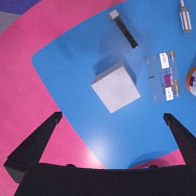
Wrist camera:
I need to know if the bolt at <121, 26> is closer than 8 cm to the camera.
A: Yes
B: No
B: No
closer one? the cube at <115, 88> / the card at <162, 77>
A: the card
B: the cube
B: the cube
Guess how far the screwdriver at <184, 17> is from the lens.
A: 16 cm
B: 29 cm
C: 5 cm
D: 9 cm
A: 16 cm
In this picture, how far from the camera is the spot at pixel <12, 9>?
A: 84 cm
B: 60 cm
A: 84 cm
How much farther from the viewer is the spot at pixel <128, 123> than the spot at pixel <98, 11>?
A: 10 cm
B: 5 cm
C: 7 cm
C: 7 cm
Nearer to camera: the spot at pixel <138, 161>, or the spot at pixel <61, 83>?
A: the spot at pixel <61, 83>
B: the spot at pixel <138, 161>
A: the spot at pixel <61, 83>
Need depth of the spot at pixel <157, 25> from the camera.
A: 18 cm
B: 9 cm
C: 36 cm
A: 18 cm
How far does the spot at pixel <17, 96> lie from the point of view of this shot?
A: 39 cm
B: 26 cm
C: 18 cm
B: 26 cm
